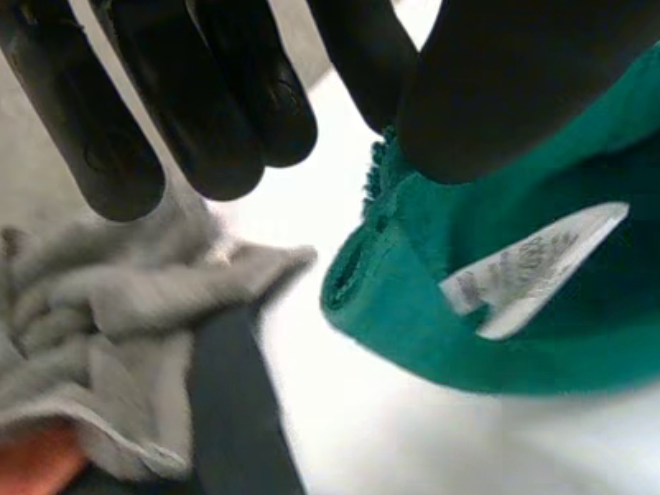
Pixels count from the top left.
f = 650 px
From the camera, how far is the point at (162, 255)? In centimeters, please. Reply in plain English. Somewhere near 52.9 centimeters.
Is the point at (460, 453) more than 12 centimeters from where the picture was taken? yes
what depth is the point at (109, 285) at
In centimeters, please. Reply in plain English. Its depth is about 42.5 centimeters.
So how much further back is the point at (430, 12) than the point at (418, 474), then? In centimeters, please. Reply in plain English. 38.9 centimeters.
